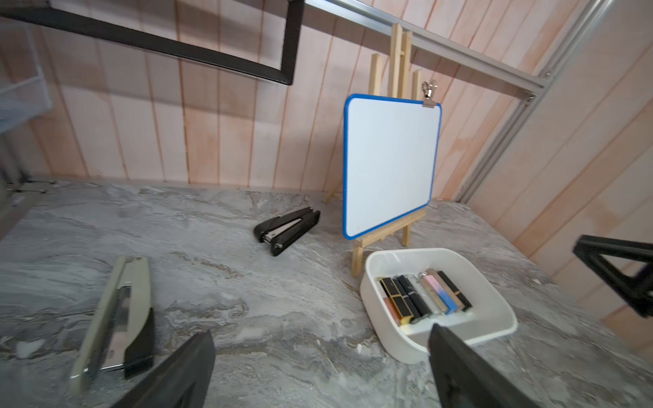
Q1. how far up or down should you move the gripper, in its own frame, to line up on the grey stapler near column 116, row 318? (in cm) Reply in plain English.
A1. You'd move 13.6 centimeters down.

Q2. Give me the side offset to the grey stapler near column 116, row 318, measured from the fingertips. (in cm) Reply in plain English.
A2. 23.4 centimeters to the left or so.

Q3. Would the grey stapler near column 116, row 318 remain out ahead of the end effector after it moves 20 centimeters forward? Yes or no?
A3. no

